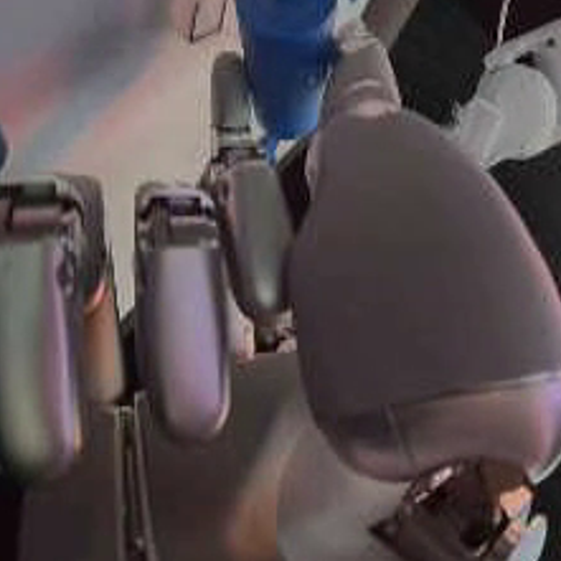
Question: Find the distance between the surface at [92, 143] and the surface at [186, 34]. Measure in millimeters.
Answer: 58 mm

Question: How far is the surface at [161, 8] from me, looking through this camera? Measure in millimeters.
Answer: 110 mm

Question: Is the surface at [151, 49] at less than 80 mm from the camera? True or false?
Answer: false

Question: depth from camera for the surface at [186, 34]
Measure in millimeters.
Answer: 119 mm

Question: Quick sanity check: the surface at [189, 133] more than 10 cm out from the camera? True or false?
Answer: true

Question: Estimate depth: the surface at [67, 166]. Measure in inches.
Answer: 5.1 in

